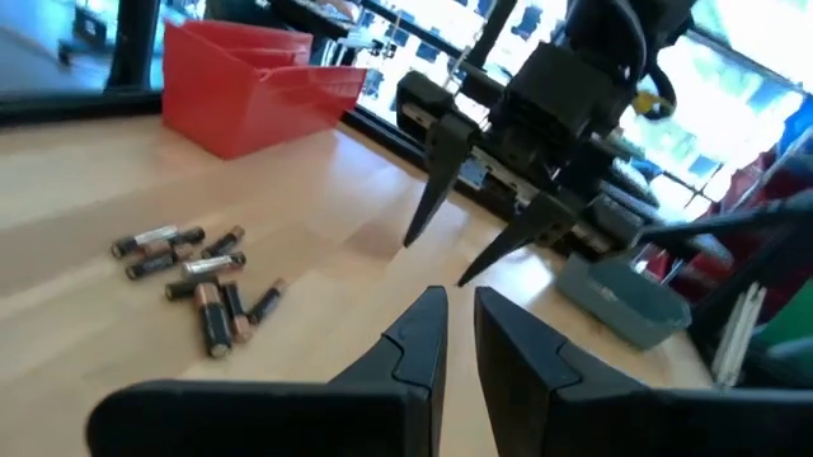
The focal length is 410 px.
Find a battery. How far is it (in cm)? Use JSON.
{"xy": [125, 245], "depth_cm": 26.3}
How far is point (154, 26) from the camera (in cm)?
183.0
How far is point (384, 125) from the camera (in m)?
0.700
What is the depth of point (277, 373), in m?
0.249
